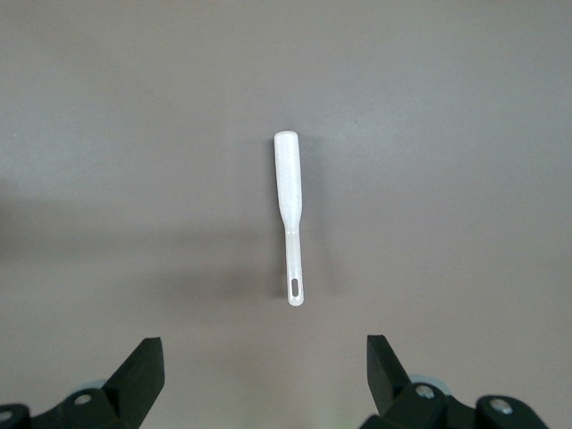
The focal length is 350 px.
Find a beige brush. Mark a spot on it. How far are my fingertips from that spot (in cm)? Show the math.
Where the fingertips would meet: pixel (265, 341), depth ≈ 16.4 cm
Beige brush: pixel (289, 206), depth ≈ 56.3 cm
Forward = object depth - fingertip depth = 56.3 - 16.4 = 39.9 cm
Right of the fingertips ≈ 1.2 cm
Down from the fingertips ≈ -7.6 cm
Distance = √(forward² + right² + down²) = √(39.9² + 1.2² + (-7.6)²) = 40.6 cm
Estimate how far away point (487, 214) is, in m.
0.601
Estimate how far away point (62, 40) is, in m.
0.586
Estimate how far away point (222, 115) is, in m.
0.594
